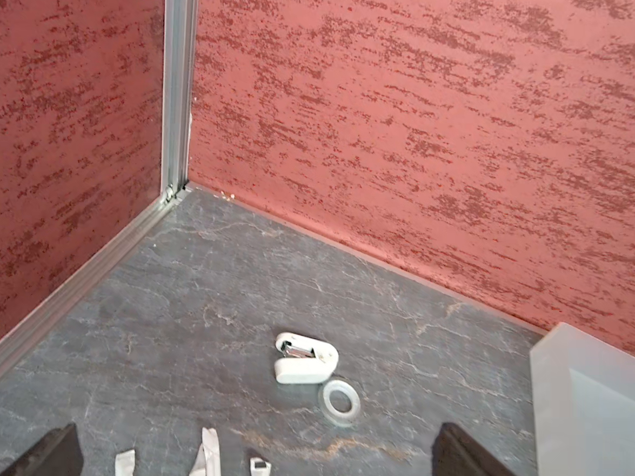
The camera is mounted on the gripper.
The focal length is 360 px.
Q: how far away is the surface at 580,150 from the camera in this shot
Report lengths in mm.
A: 471 millimeters.
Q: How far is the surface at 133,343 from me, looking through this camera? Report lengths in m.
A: 0.356 meters.
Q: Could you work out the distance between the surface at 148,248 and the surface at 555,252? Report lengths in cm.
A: 53.8 centimeters.
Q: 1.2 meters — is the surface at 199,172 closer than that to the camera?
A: Yes.
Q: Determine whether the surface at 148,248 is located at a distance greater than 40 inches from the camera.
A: No.
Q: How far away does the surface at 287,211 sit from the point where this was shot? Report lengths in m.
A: 0.607 meters.
